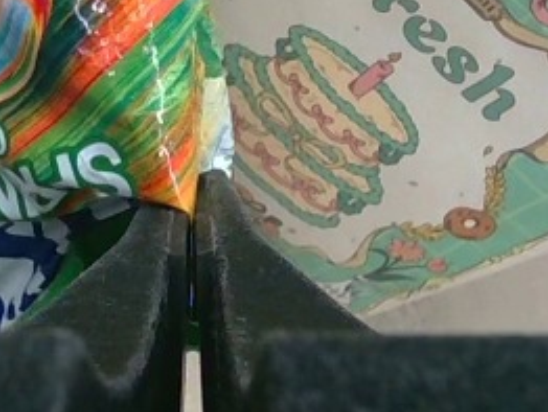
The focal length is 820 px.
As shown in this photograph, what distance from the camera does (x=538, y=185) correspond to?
313mm

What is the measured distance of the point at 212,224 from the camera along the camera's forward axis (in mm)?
115

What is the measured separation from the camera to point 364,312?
423 millimetres

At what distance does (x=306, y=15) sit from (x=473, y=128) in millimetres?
75

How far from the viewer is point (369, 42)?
0.30 metres

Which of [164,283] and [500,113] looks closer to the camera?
[164,283]

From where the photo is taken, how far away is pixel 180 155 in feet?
0.42

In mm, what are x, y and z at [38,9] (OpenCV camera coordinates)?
(-36, -30, 119)

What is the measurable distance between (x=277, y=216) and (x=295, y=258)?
2.6 cm

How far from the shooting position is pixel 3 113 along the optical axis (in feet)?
0.41

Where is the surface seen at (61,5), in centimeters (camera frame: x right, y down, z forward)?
(-3.2, -3.0, 12.0)

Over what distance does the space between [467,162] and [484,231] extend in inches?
1.42

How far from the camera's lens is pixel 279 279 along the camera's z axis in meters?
0.10

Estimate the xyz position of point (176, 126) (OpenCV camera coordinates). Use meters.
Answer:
(-0.015, -0.012, 0.125)

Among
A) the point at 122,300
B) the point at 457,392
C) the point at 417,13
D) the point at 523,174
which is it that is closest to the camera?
the point at 457,392

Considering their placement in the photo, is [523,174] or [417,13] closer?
[417,13]

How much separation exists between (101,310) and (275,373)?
5.1 cm

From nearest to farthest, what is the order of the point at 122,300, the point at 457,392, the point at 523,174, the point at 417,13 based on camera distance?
the point at 457,392
the point at 122,300
the point at 417,13
the point at 523,174

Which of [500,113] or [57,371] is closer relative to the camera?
[57,371]

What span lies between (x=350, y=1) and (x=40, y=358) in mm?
276

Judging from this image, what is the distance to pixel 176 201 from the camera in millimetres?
124

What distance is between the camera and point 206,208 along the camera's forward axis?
12.2cm

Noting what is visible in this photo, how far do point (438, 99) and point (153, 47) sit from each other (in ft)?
0.67
